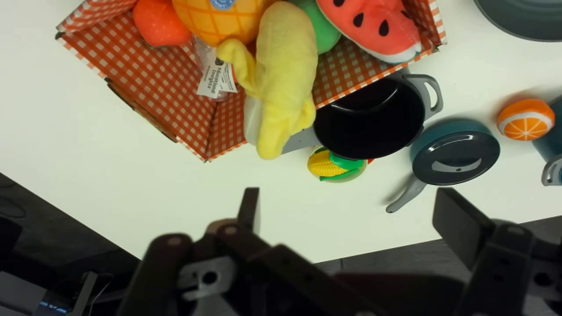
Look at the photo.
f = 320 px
Question: Of the point at column 263, row 17 and the point at column 56, row 226, is the latter farther from the camera? Reply YES or NO.
Answer: YES

Question: In terms of distance from the camera, does the point at column 48, row 255 exceed the point at column 437, row 293? Reply YES or NO.
Answer: YES

Question: the depth at the point at column 398, row 50? A rough figure will do.
Answer: roughly 252 mm

Question: Find the depth of the point at column 277, row 114. A rough figure will do.
Answer: roughly 267 mm

Question: What's the z-distance of the point at column 548, row 194 from the camera? A rough figure will do.
Answer: roughly 569 mm

